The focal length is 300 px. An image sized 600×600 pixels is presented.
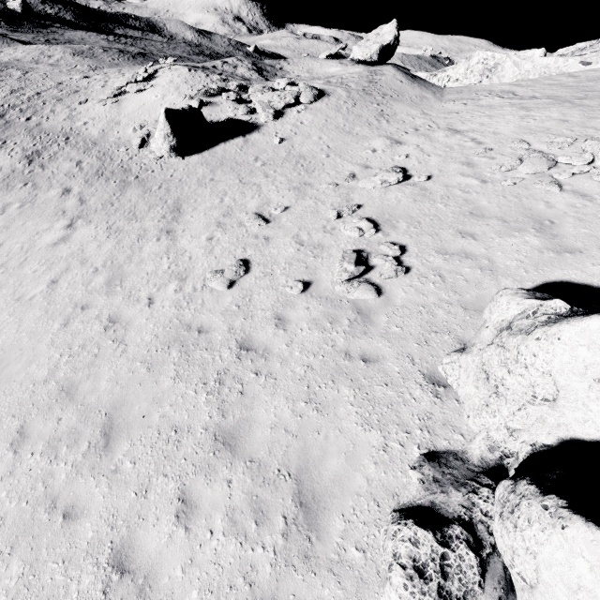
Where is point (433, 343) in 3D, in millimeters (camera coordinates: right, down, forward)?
(2856, 932, 6414)

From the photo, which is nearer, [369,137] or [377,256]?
[377,256]

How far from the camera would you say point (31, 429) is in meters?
6.39

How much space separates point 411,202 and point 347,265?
14.4ft

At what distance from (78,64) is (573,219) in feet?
150

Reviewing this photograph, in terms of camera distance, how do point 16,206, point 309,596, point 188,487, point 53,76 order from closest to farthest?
point 309,596
point 188,487
point 16,206
point 53,76

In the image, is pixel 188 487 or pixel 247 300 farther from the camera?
pixel 247 300

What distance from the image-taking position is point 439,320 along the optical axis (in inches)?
269

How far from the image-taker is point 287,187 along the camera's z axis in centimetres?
1298

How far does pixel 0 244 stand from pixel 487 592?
1771 centimetres

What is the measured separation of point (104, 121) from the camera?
65.8ft

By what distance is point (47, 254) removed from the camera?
11.5 metres

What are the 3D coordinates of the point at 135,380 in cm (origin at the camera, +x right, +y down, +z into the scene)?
(-382, 186, 696)

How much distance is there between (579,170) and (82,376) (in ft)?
52.4

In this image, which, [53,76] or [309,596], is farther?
[53,76]

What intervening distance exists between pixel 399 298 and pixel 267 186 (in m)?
8.57

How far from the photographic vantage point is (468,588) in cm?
343

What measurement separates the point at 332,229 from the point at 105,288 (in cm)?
766

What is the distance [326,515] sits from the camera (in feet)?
15.1

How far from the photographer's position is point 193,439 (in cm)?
577

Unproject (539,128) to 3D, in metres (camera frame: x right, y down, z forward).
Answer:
(10.64, -7.60, 13.33)

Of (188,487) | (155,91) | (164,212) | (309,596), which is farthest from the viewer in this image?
(155,91)

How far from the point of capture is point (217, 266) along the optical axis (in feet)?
31.8
